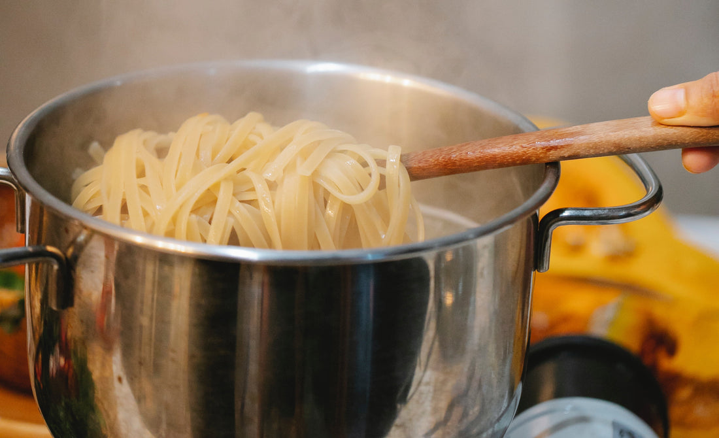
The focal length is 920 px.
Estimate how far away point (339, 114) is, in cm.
50.5
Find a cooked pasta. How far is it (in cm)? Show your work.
Position in the image: (252, 187)
Opposite edges: (80, 175), (414, 199)
Apparent span = √((414 − 80)² + (199 − 175)²) = 335 px
Physical span ≈ 15.6 cm
Distance = focal length × physical span / apparent span = 920 × 15.6 / 335 = 42.8 cm
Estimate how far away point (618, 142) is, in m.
0.386
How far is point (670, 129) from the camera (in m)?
0.380
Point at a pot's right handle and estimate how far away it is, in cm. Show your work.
Position in the image: (601, 212)
Opposite edges: (536, 248), (659, 180)
Apparent span = √((659 − 536)² + (248 − 180)²) = 141 px
Physical span ≈ 5.6 cm
Distance = focal length × physical span / apparent span = 920 × 5.6 / 141 = 36.5 cm
